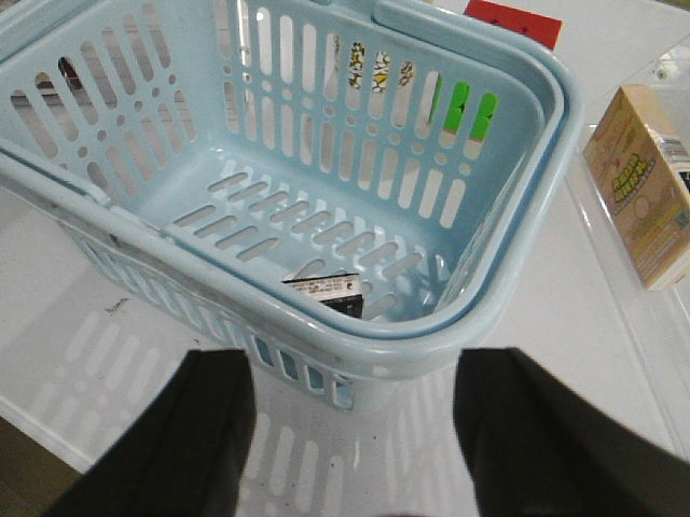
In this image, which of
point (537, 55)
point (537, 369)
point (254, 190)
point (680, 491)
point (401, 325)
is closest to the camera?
point (680, 491)

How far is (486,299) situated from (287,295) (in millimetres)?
80

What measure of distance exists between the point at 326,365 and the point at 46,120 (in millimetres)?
248

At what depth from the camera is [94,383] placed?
376mm

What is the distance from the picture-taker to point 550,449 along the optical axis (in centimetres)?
8.4

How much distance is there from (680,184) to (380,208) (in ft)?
0.737

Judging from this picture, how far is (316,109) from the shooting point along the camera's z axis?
417 millimetres

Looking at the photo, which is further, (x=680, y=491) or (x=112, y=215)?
(x=112, y=215)

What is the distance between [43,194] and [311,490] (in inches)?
9.33

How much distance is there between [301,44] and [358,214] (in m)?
0.150

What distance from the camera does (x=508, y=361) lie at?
108 mm

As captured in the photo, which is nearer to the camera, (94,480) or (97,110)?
(94,480)

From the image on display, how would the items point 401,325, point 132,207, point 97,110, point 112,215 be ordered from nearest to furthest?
point 401,325 < point 112,215 < point 97,110 < point 132,207

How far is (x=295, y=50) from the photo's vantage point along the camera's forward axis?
0.385m

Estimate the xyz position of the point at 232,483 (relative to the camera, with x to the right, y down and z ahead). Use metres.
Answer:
(-0.019, 0.041, 0.092)

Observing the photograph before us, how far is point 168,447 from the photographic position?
8.3 cm

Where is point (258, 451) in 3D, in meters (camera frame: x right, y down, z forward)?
(-0.055, 0.137, 0.354)

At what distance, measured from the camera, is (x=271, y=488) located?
1.124 ft

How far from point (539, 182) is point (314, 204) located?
0.249 metres

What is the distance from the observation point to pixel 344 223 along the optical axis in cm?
46.1

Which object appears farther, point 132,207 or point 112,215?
point 132,207

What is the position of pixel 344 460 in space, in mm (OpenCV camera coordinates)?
(2, 142, 354)

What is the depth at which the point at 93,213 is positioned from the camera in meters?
0.229
